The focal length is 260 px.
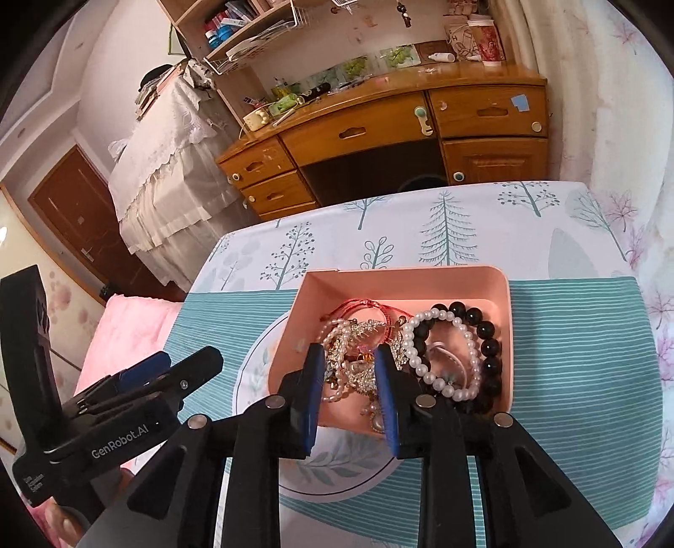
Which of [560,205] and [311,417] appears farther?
[560,205]

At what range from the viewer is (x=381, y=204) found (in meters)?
0.345

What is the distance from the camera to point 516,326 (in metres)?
0.182

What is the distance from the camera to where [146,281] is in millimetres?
2281

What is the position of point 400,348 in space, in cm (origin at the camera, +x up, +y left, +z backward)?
(-4.4, -4.0, -19.1)

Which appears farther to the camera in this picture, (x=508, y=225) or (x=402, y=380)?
(x=508, y=225)

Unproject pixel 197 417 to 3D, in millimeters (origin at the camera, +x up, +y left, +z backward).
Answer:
(-41, 49, -66)

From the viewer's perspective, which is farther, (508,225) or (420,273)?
(508,225)

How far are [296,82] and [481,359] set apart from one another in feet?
4.642

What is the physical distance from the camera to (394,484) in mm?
151

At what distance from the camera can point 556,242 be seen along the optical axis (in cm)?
20.2

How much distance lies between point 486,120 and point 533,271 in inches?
23.07

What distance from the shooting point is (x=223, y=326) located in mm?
332

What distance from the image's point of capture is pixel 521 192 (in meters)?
0.258

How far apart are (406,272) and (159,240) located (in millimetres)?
1661

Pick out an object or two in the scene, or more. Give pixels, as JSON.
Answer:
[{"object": "tablecloth", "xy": [568, 379]}]

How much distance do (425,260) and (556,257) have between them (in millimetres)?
143

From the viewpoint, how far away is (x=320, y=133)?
2.336 ft
